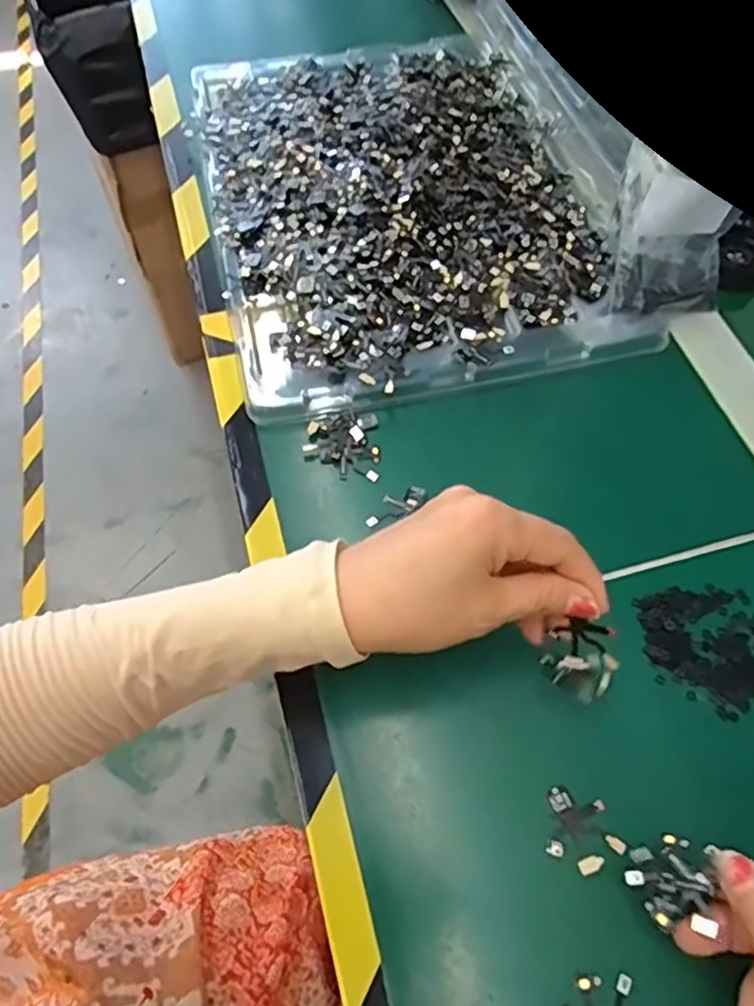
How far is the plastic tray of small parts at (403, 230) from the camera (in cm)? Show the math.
Opposite edges: (248, 407), (666, 326)
True size ≈ 32.4 cm
Apparent size = √((666 − 248)² + (407 − 326)²) = 426 px
Focal length ≈ 650 px
Distance = focal length × true size ÷ apparent size = 650 × 32.4 ÷ 426 = 49.4 cm
